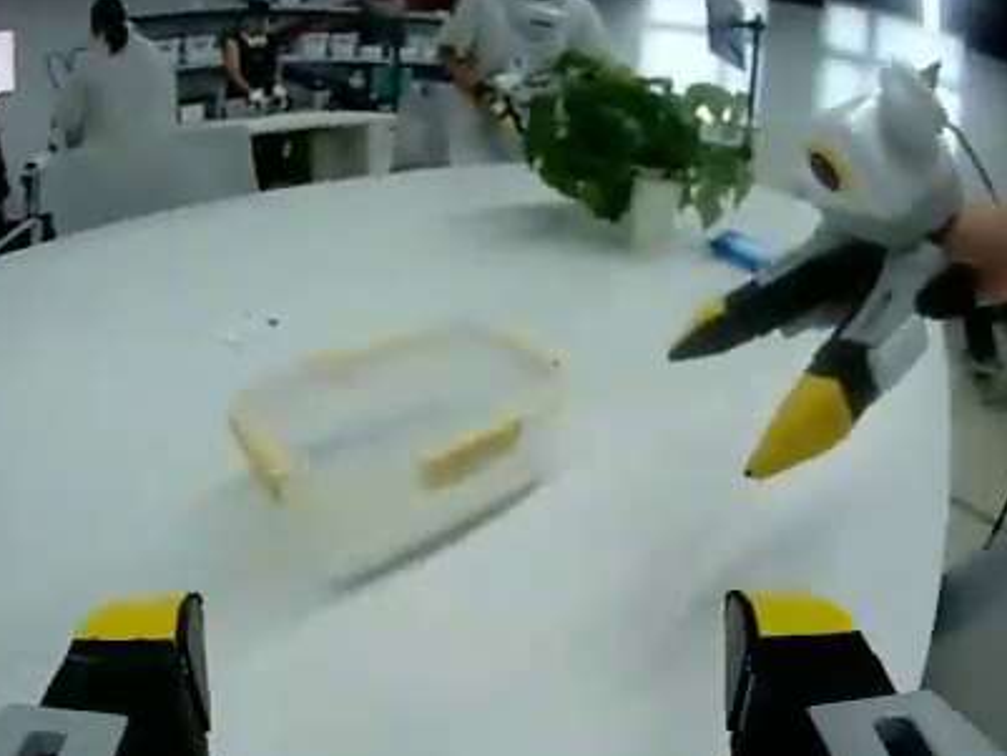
<question>I'm wondering whether the food container at column 395, row 480 is less wide than 190 millimeters. Answer yes or no.</question>
<answer>yes</answer>
<question>I need the actual distance from the food container at column 395, row 480 to the green leafy plant at column 608, row 124, not the on-screen one.</question>
<answer>622 millimeters</answer>
<question>Tell me the distance from the camera to the green leafy plant.</question>
<answer>679 millimeters</answer>
